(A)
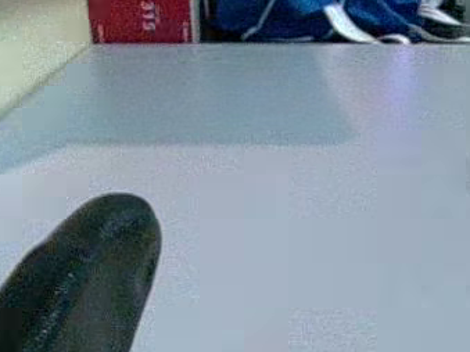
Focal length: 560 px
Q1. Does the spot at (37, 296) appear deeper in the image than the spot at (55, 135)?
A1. nope

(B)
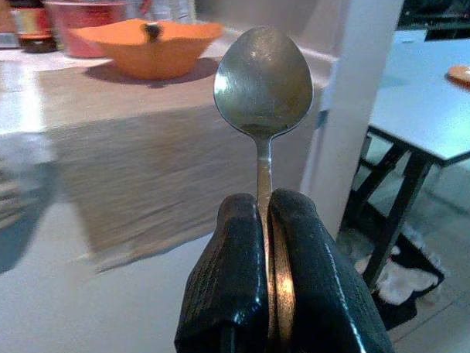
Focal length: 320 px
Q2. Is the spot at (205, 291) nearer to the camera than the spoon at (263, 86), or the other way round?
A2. spot at (205, 291)

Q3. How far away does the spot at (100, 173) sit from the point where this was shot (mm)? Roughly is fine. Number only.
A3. 341

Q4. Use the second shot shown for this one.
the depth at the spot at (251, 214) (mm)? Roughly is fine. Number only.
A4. 81

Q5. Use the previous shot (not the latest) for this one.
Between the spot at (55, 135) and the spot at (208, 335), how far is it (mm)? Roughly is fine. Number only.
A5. 292

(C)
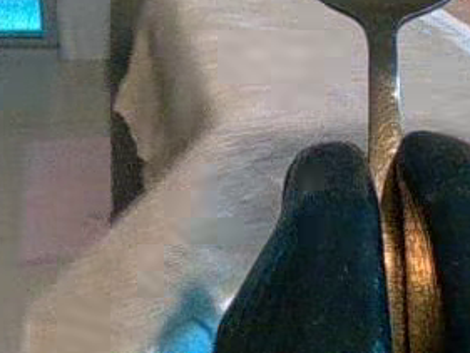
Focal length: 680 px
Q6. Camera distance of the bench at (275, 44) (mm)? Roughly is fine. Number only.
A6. 434

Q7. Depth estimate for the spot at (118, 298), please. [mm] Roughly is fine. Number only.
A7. 343

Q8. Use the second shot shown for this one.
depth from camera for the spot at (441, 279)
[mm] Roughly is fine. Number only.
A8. 1008

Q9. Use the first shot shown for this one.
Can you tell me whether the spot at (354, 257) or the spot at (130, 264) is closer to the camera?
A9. spot at (130, 264)

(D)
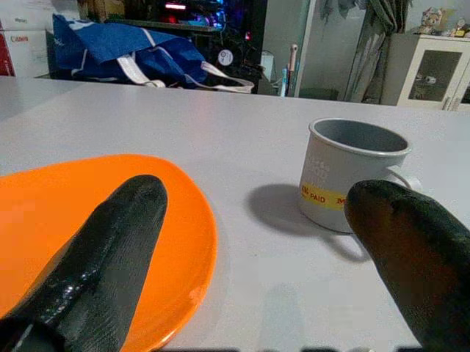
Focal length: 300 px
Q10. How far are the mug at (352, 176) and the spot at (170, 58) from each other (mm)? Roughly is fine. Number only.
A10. 679

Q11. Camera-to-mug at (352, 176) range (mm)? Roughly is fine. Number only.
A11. 226

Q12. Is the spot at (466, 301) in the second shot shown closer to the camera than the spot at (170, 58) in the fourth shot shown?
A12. nope

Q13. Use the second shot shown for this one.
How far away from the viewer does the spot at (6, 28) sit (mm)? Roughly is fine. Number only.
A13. 501

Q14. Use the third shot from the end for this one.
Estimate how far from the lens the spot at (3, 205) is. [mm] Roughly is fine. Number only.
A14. 308

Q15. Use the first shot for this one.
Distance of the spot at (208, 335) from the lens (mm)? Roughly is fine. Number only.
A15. 252

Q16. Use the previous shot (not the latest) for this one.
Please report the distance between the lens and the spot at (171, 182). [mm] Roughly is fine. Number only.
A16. 352

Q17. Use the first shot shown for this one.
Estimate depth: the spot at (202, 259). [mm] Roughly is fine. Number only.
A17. 308

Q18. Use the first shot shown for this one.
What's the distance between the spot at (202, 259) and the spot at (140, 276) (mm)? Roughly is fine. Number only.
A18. 216

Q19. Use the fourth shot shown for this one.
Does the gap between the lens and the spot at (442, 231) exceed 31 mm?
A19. yep

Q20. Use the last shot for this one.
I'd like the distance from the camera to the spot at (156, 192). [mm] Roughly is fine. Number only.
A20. 93

